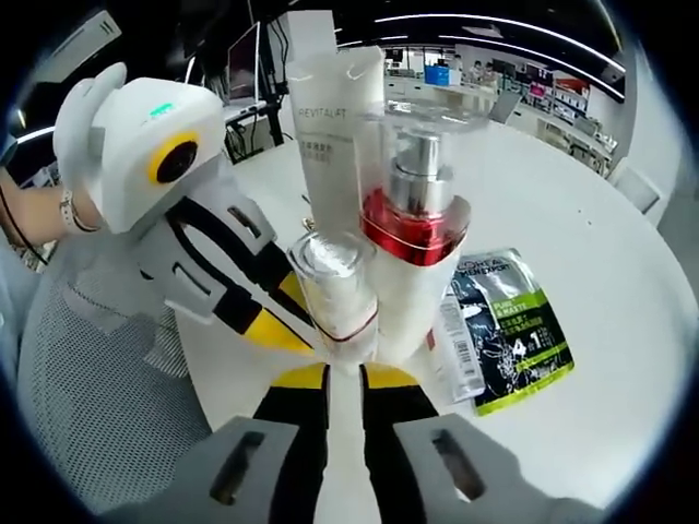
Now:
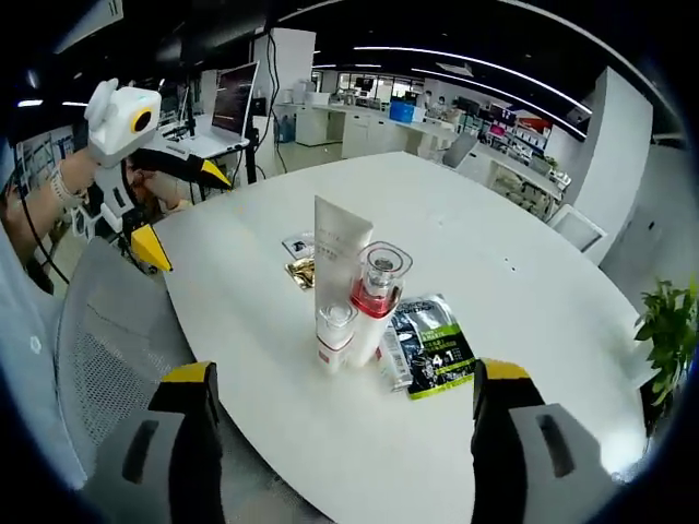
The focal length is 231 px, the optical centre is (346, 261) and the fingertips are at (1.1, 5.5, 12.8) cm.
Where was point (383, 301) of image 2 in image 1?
[431, 223]
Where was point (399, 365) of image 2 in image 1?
[466, 361]
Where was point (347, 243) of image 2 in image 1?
[345, 109]
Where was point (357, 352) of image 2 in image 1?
[391, 341]
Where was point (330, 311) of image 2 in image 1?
[314, 250]
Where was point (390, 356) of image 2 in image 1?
[450, 345]
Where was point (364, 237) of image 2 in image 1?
[371, 82]
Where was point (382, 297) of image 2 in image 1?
[428, 212]
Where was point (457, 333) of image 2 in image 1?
[542, 305]
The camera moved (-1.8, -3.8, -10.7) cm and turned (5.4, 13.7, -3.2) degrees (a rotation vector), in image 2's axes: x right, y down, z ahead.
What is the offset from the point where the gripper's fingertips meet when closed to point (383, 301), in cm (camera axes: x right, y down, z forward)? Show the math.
In image 1: (431, 223)
Lens distortion: small
Without the rotation = (431, 223) rotated by (-5.4, -13.7, 3.2) degrees = (373, 250)
Shift in y = 250 - 301 = -51 px
Pixels from centre = 250 - 261 = -11 px
Depth = (focal length × move down - pixels from centre × move ahead) / shift = (231 × (-3.8) - (-11) × (-10.7)) / (-51) = (-877.8 - 117.7) / (-51) = -995.5 / (-51) = 19.5 cm
Right of the camera = (x - centre x) × depth / focal length = (383 - 346) × 19.5 / 231 = 3.1 cm
Down from the camera = (y - centre y) × depth / focal length = (301 - 261) × 19.5 / 231 = 3.4 cm
From the fingertips = (right, down, depth) - fingertips = (3.1, 3.4, 19.5) - (1.1, 5.5, 12.8) = (2.0, -2.1, 6.7) cm
Is that point where the fingertips would close? no
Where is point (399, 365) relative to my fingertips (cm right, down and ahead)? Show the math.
In image 1: (466, 361)
Lens distortion: noticeable, but triangulation still works here
Without the rotation = (466, 361) rotated by (-5.4, -13.7, 3.2) degrees = (400, 383)
Shift in y = 383 - 365 = 18 px
Pixels from centre = 383 - 261 = 122 px
Depth = (focal length × move down - pixels from centre × move ahead) / shift = (231 × (-3.8) - 122 × (-10.7)) / 18 = (-877.8 - (-1305.4)) / 18 = 427.6 / 18 = 23.8 cm
Right of the camera ≈ 6.0 cm
Down from the camera ≈ 11.7 cm
From the fingertips = (right, down, depth) - fingertips = (6.0, 11.7, 23.8) - (1.1, 5.5, 12.8) = (4.9, 6.2, 11.0) cm
Is that point where the fingertips would close? no
